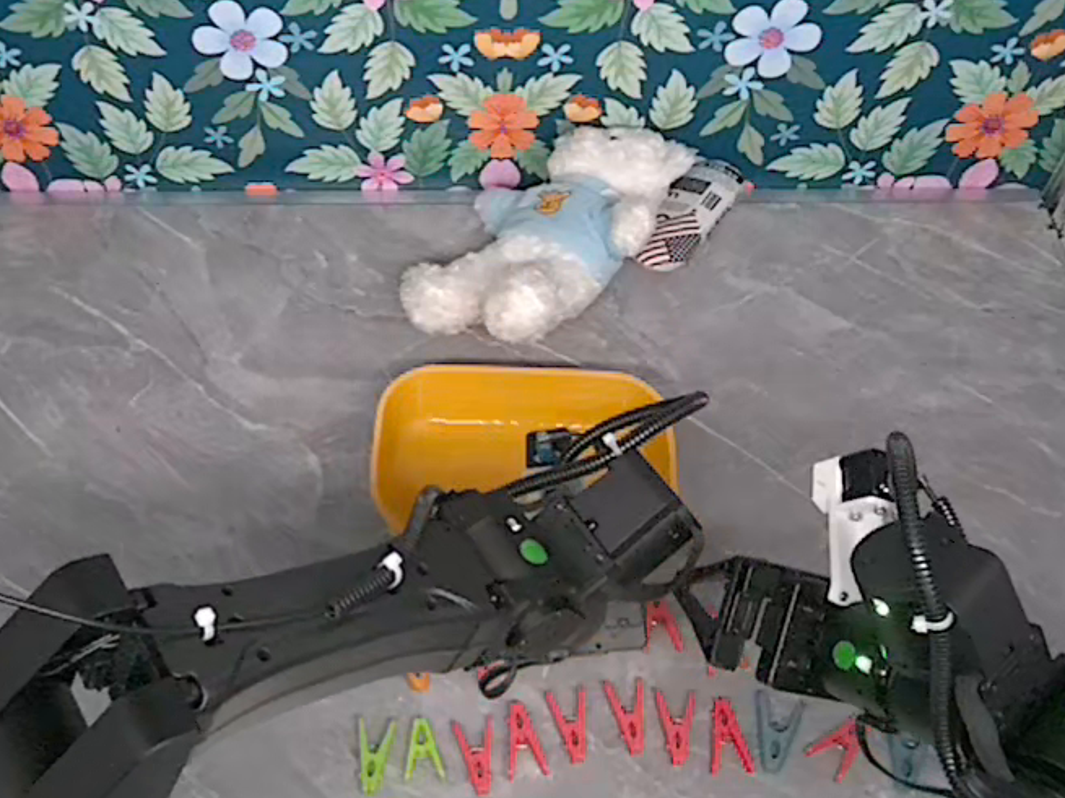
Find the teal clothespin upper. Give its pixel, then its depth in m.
(776, 737), 0.869 m
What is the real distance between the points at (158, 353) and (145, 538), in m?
0.186
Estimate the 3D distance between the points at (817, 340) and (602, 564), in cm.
55.2
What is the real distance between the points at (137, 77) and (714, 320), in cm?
60.0
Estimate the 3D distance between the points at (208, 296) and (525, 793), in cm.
54.8
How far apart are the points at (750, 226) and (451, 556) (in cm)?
71.4
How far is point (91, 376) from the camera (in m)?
1.093
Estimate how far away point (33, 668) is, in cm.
47.3
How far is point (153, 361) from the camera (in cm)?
110.0
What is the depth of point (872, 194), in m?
1.265
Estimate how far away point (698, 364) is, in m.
1.085
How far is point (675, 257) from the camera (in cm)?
114.3
